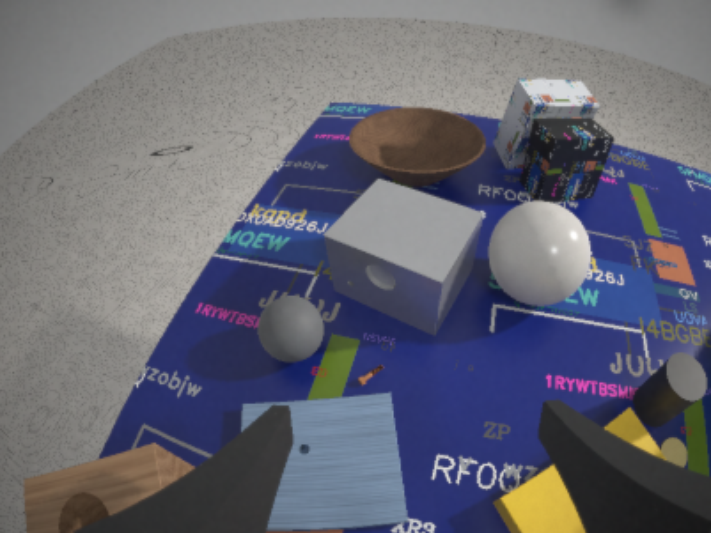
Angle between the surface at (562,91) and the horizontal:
17°
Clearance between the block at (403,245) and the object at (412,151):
30 millimetres
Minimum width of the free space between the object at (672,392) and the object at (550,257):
73 millimetres
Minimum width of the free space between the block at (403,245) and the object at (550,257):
8 millimetres
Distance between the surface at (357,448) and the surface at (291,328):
74 millimetres
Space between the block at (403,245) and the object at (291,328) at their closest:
29 millimetres
